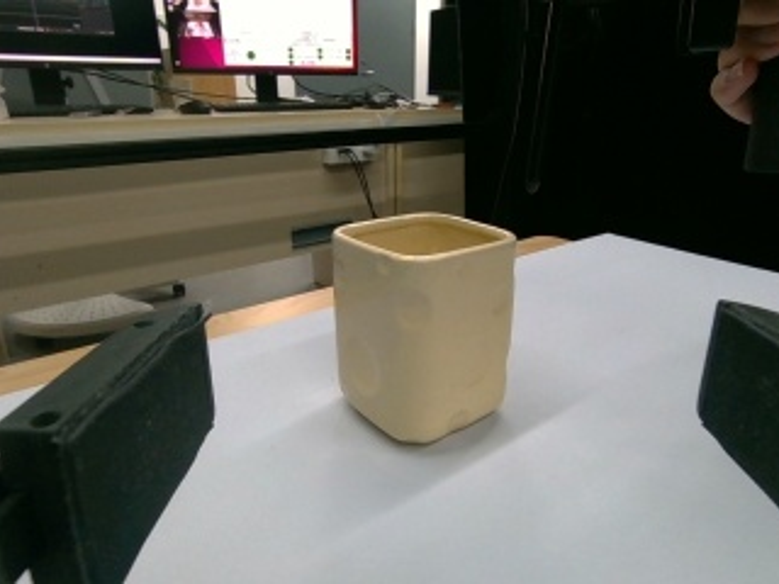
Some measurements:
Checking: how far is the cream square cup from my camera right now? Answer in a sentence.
It's roughly 24.4 centimeters from the lens.
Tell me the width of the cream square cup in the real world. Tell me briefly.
Probably around 9.6 centimeters.
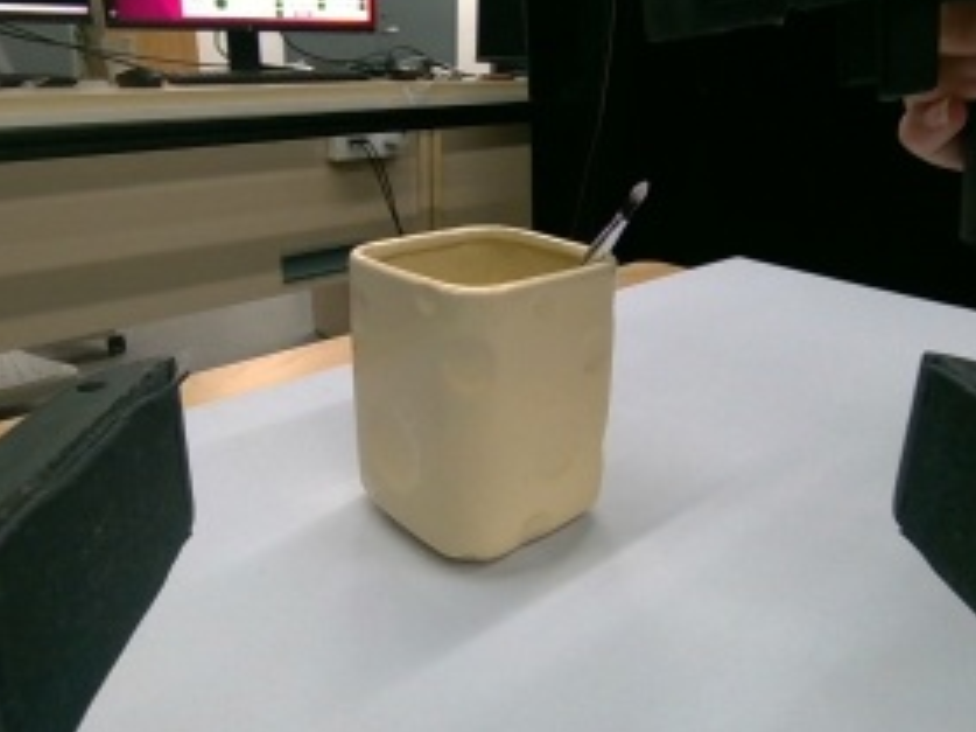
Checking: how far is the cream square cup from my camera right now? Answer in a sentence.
It's roughly 24.1 centimeters from the lens.
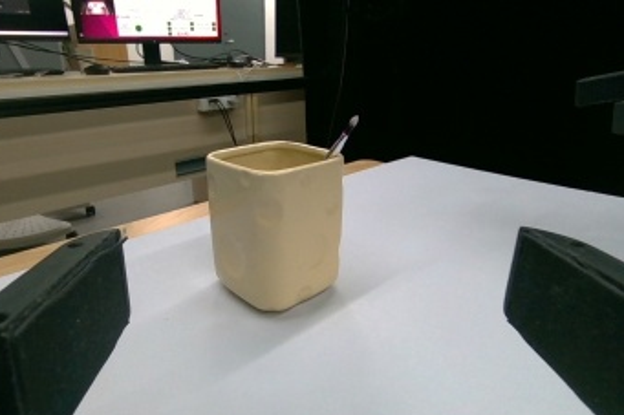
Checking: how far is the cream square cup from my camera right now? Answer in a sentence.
It's roughly 24.7 centimeters from the lens.
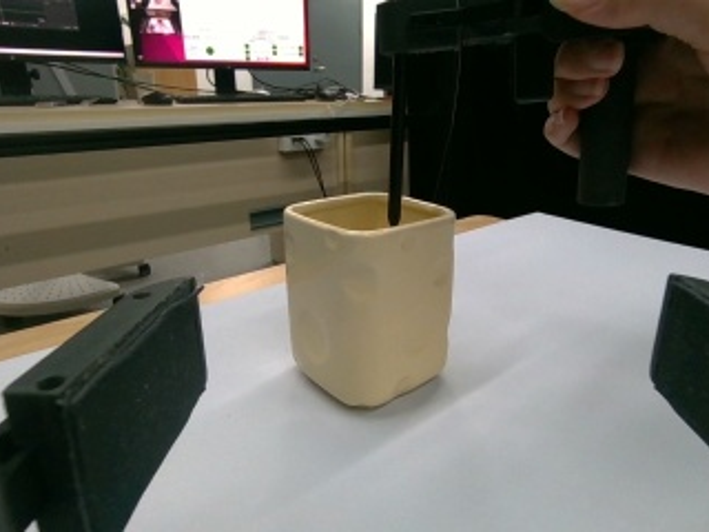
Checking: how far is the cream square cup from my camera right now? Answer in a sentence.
It's roughly 24.2 centimeters from the lens.
